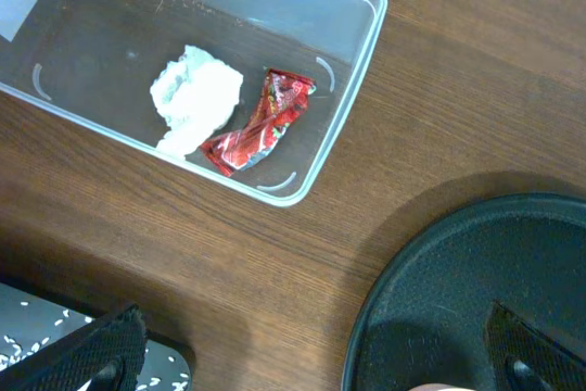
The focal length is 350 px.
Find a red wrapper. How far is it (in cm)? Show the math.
Location: (236, 150)
Edges: (218, 169), (300, 75)
Size in pixels = sqrt((300 - 218)^2 + (169 - 75)^2) = 125 px
Physical size: about 11.2 cm
Depth = focal length * physical size / size in pixels = 350 * 11.2 / 125 = 31.4 cm
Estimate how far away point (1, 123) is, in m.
0.325
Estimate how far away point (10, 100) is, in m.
0.330
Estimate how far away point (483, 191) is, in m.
0.340
